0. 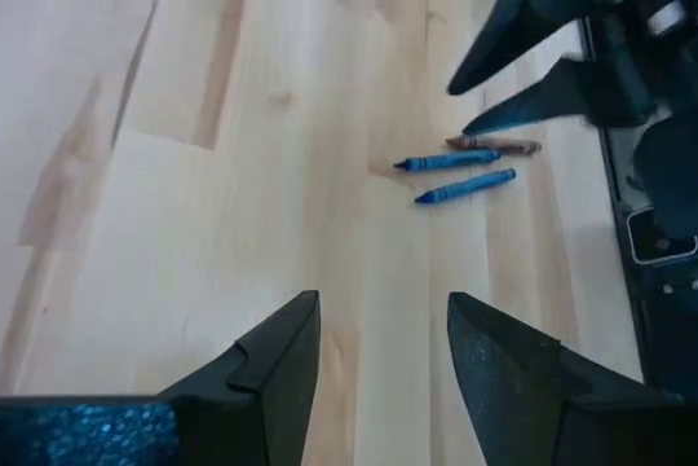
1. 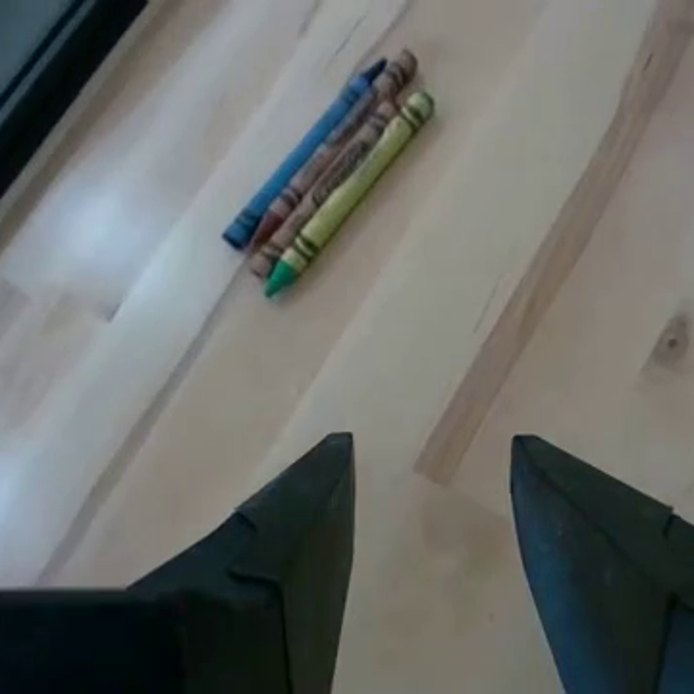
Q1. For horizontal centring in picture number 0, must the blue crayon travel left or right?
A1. left

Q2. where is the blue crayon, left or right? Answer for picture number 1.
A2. left

